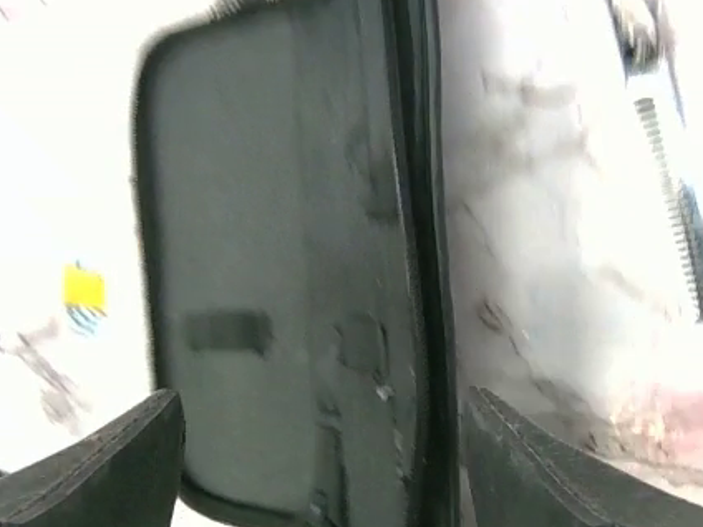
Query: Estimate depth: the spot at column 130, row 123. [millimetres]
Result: 330 millimetres, roughly.
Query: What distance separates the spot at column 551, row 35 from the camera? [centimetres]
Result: About 19.4 centimetres from the camera.
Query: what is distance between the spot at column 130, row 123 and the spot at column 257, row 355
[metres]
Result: Around 0.142 metres.
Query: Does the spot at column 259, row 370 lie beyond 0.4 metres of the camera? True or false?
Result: false
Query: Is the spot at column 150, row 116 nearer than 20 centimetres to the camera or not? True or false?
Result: false
